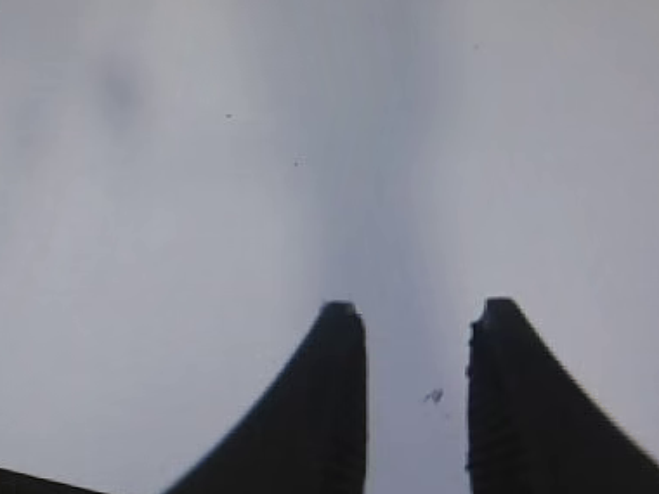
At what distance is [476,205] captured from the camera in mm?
337

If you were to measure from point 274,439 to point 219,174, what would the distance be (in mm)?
273

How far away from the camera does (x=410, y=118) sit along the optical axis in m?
0.34

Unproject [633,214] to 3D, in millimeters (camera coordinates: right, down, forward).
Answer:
(120, -12, 327)

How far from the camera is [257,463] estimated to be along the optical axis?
0.269ft

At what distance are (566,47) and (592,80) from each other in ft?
0.05

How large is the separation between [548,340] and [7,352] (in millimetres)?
224

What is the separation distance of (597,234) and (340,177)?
105mm

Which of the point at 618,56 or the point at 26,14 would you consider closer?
the point at 618,56

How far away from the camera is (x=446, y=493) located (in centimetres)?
36.0

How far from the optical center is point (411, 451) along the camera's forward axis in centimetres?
35.9

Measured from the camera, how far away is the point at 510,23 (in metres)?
0.32

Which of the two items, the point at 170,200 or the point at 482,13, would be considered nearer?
the point at 482,13

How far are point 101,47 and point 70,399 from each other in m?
0.15

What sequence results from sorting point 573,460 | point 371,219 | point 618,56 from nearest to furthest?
point 573,460 → point 618,56 → point 371,219

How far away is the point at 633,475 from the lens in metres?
0.08

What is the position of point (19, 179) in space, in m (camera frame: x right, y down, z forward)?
(-0.126, -0.029, 0.366)

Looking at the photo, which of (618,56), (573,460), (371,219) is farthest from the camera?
(371,219)

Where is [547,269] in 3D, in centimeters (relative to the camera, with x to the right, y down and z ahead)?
(8.7, 0.9, 33.7)

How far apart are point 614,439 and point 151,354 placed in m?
0.30

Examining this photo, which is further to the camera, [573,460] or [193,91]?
[193,91]

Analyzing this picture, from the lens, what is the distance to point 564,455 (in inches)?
3.15

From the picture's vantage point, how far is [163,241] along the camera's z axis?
14.20 inches
